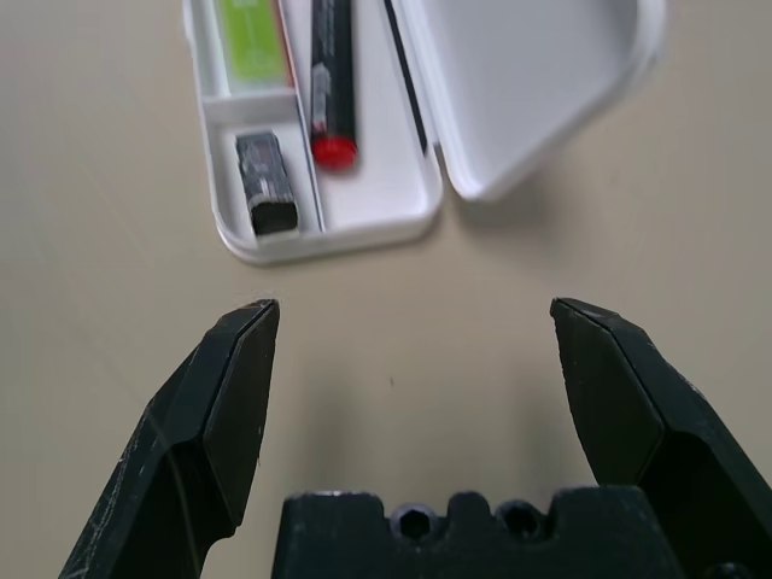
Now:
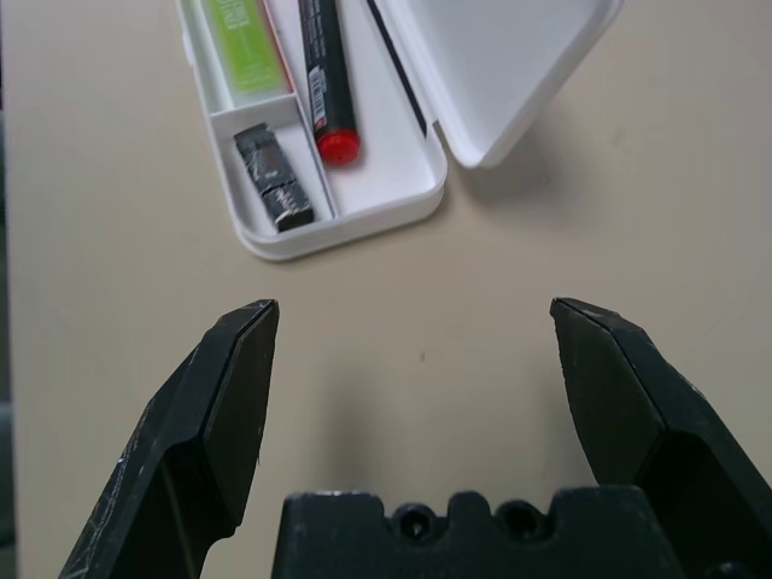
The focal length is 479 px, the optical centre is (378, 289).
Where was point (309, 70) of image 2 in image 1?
[313, 65]
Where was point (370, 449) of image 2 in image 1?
[330, 469]
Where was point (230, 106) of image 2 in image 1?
[227, 93]
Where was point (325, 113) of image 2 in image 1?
[325, 118]
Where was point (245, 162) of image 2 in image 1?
[238, 158]
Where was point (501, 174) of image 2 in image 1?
[494, 203]
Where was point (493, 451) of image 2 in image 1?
[450, 484]
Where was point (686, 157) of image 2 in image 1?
[674, 211]
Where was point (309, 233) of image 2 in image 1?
[293, 240]
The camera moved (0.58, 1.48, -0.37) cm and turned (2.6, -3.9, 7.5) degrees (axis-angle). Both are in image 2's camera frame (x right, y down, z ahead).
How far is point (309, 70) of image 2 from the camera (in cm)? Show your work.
In image 1: (313, 65)
Lens distortion: small
Corrected for the turn = (313, 65) rotated by (-2.6, 3.9, -7.5) degrees = (320, 101)
Shift in y = 101 − 70 = 31 px
Pixels from centre = 101 − 289 = -188 px
Depth = (focal length × move down − pixels from centre × move ahead) ÷ shift = (479 × 1.48 − (-188) × (-0.37)) ÷ 31 = (708.92 − 69.56) ÷ 31 = 639.36 ÷ 31 = 20.6 cm
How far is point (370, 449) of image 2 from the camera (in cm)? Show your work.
In image 1: (330, 469)
Lens distortion: small
Corrected for the turn = (330, 469) rotated by (-2.6, 3.9, -7.5) degrees = (388, 496)
Shift in y = 496 − 449 = 47 px
Pixels from centre = 496 − 289 = 207 px
Depth = (focal length × move down − pixels from centre × move ahead) ÷ shift = (479 × 1.48 − 207 × (-0.37)) ÷ 47 = (708.92 − (-76.59)) ÷ 47 = 785.51 ÷ 47 = 16.7 cm
